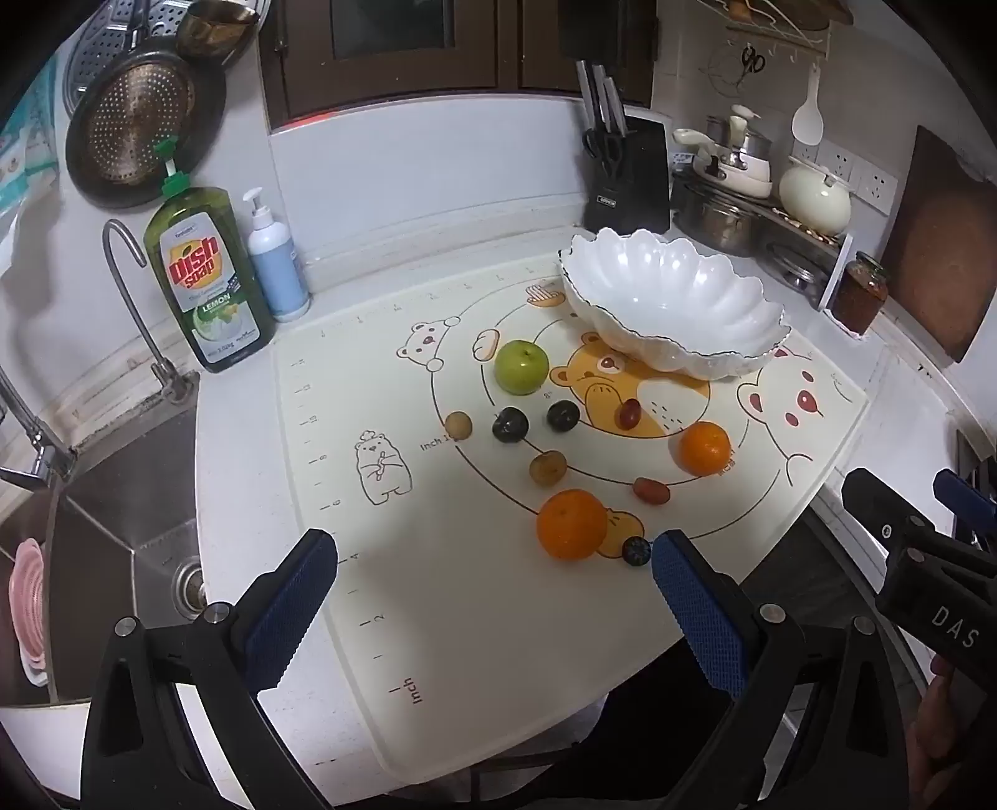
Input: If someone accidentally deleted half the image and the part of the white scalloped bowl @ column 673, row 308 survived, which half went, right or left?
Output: Left
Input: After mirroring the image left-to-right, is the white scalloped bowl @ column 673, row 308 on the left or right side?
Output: Left
